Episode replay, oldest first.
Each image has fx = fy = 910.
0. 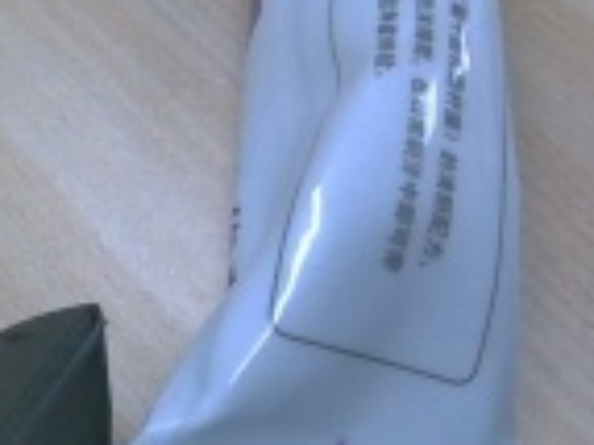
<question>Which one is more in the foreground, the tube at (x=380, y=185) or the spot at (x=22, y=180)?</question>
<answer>Closer: the tube at (x=380, y=185)</answer>
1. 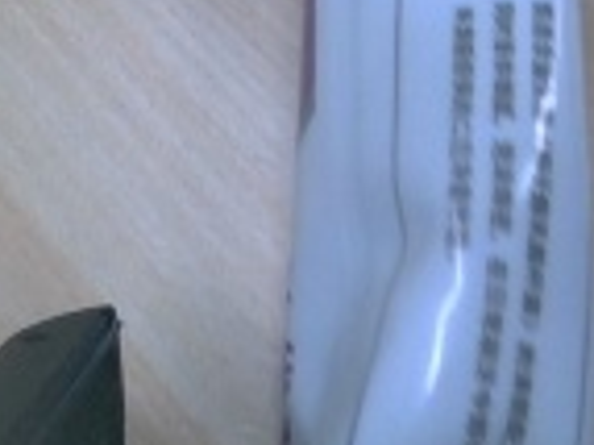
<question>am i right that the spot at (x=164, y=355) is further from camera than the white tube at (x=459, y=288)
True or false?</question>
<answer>True.</answer>
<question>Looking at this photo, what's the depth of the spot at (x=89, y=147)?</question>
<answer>The spot at (x=89, y=147) sits about 5.1 inches away.</answer>
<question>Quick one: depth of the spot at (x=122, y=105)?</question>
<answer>Depth: 5.2 inches.</answer>
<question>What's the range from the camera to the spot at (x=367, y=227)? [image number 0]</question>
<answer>It's 3.6 inches away.</answer>
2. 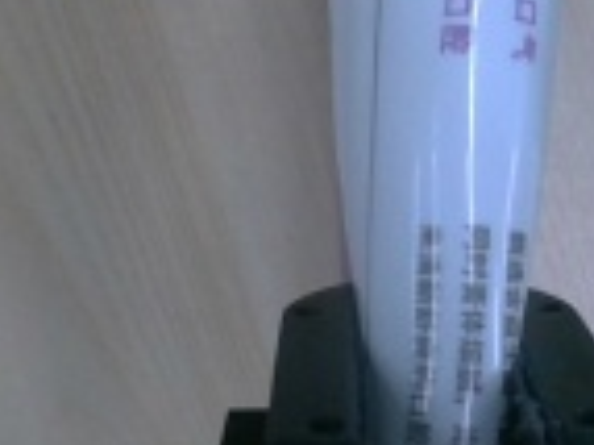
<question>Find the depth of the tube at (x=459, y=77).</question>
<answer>Approximately 2.9 inches.</answer>
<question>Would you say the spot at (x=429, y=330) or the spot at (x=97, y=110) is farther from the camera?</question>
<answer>The spot at (x=97, y=110) is further.</answer>
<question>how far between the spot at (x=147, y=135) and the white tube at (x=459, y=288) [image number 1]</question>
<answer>2.3 inches</answer>
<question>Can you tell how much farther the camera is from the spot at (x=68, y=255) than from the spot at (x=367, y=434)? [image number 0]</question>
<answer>The spot at (x=68, y=255) is 1.3 inches farther back.</answer>
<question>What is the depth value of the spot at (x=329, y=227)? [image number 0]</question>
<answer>3.6 inches from the camera.</answer>
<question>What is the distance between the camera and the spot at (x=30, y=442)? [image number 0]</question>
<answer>It's 2.8 inches away.</answer>
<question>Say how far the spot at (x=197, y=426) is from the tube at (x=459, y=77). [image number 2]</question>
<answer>I'd say 3.8 inches.</answer>
